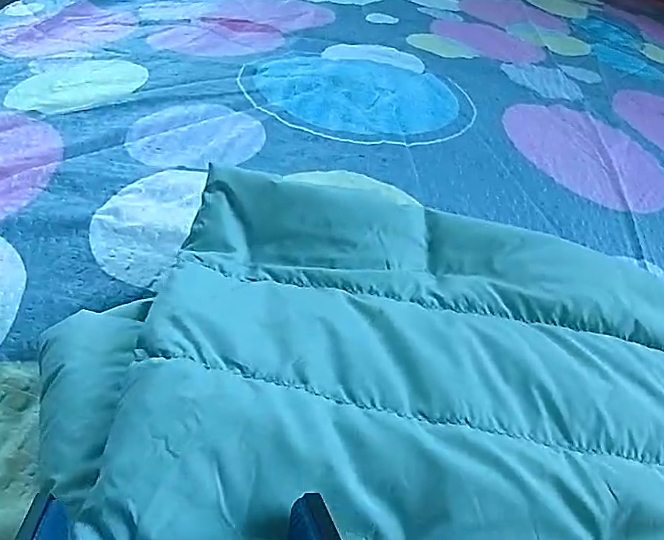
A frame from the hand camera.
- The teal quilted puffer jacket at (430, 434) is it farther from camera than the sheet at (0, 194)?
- Nope
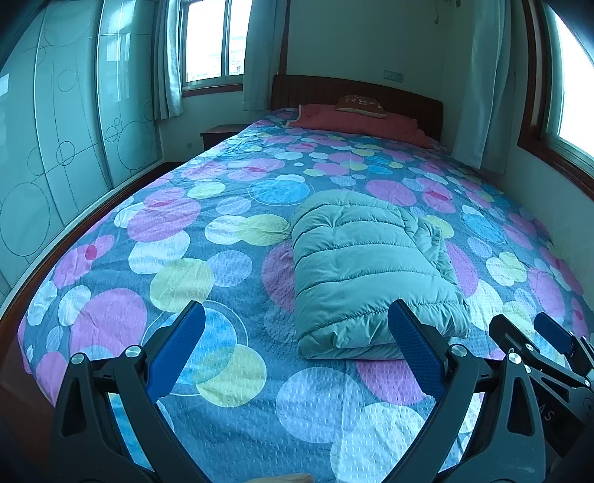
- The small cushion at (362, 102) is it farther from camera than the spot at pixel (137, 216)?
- Yep
